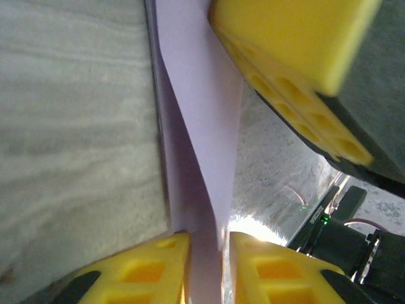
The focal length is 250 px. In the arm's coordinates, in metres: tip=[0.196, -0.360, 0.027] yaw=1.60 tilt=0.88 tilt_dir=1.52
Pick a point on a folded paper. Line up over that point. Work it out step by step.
Folded paper: at (202, 95)
Spot straight below the gripper: (189, 232)
Gap right in the picture ~ 0.009 m
Gap up in the picture ~ 0.054 m
Picture right, in the arm's axes = (cos(yaw), sin(yaw)) = (cos(1.60), sin(1.60)) = (-0.029, 1.000)
Picture up, in the arm's axes = (-sin(yaw), cos(yaw)) = (-1.000, -0.029)
Move = gap right * picture right + gap up * picture up = 0.009 * (-0.029, 1.000) + 0.054 * (-1.000, -0.029) = (-0.054, 0.007) m
Target = tip + move = (0.196, -0.360) + (-0.054, 0.007) = (0.142, -0.353) m
Length of the move = sqrt((-0.054)**2 + 0.007**2) = 0.054 m
Lined up before moving (within 0.02 m)? 0.054 >= 0.02, so no
